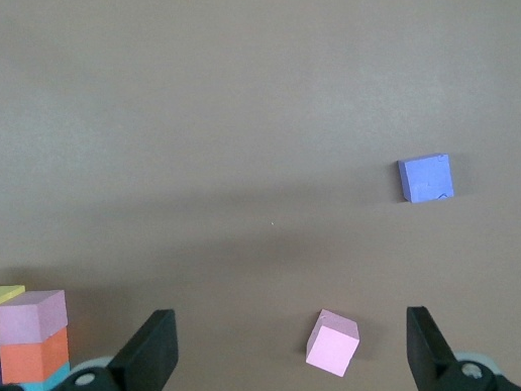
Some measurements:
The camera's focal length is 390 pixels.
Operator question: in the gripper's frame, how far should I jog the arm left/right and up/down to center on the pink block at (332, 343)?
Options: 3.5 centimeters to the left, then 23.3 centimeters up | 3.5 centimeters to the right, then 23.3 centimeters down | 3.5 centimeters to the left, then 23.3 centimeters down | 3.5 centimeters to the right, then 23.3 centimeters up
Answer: 3.5 centimeters to the right, then 23.3 centimeters down
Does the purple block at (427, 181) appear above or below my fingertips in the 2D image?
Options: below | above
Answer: above
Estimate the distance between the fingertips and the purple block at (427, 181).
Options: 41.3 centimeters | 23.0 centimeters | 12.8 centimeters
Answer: 41.3 centimeters
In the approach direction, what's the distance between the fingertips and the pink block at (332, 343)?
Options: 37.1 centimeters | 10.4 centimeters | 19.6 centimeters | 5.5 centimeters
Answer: 37.1 centimeters
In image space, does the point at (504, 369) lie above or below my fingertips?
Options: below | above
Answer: below
